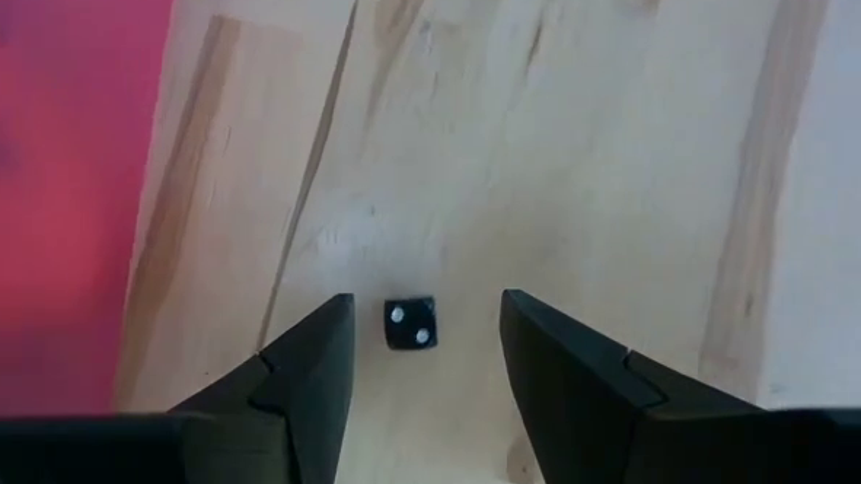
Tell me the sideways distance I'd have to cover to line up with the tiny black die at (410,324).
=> 0.6cm left
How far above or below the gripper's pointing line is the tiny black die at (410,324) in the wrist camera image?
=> 0.9cm down
